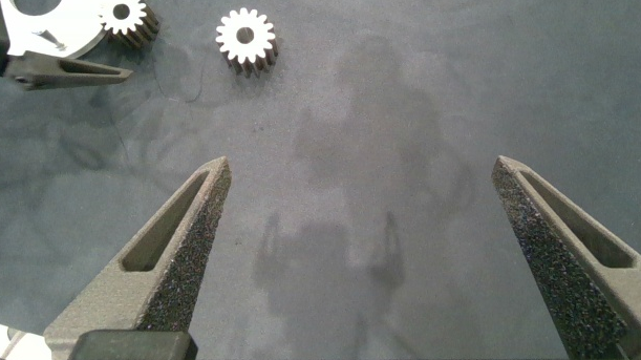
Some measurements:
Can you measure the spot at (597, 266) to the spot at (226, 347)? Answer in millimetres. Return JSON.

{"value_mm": 290}

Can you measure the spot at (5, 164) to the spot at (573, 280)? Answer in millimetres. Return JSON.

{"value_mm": 412}

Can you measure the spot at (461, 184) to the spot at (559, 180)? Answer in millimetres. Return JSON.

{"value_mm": 96}

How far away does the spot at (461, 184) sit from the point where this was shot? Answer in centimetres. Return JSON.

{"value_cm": 31.1}

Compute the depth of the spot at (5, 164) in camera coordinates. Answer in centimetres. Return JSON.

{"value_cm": 30.8}

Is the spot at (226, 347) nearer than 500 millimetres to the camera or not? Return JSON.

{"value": true}

